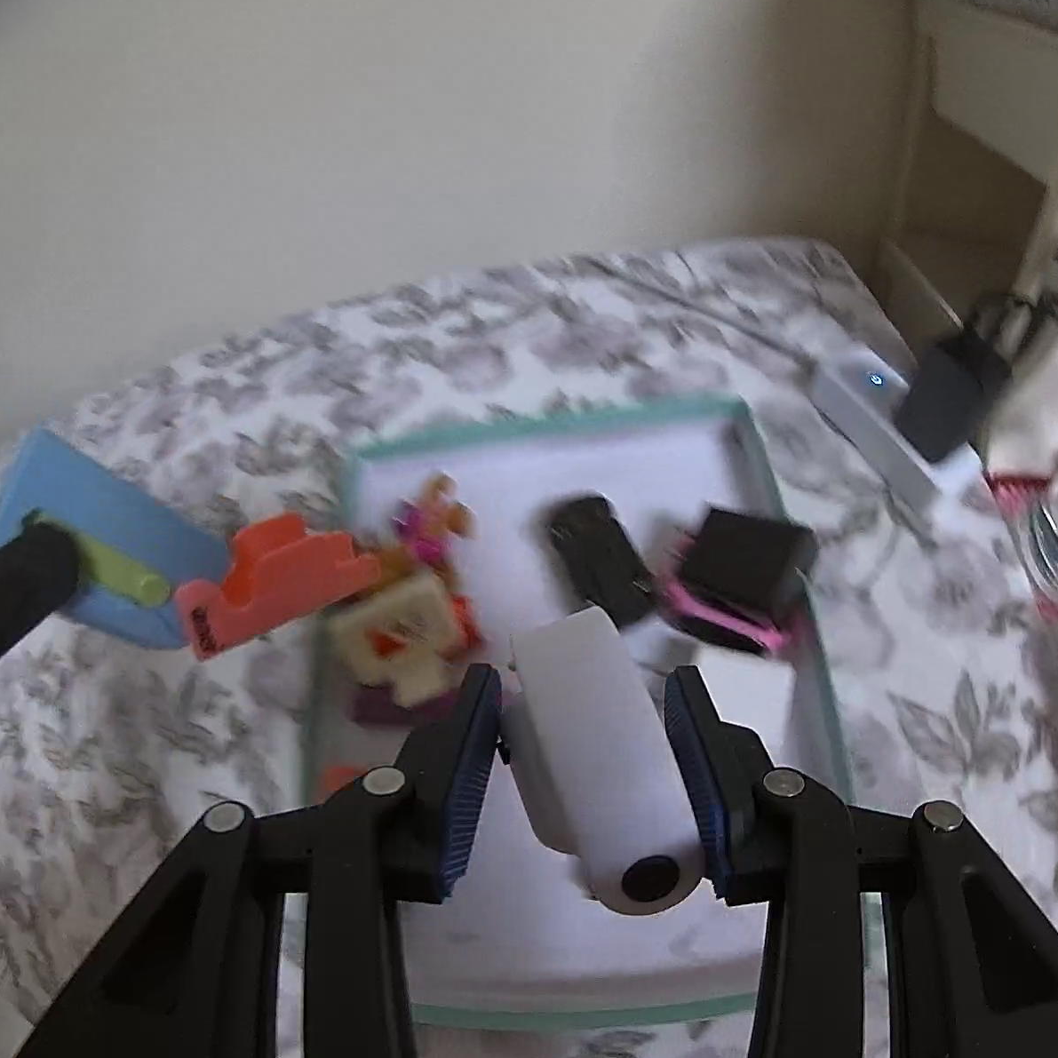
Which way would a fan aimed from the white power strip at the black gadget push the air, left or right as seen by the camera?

left

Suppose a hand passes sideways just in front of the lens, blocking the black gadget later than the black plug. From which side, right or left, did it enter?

right

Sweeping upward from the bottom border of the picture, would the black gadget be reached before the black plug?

yes

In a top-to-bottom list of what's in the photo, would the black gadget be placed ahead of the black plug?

no

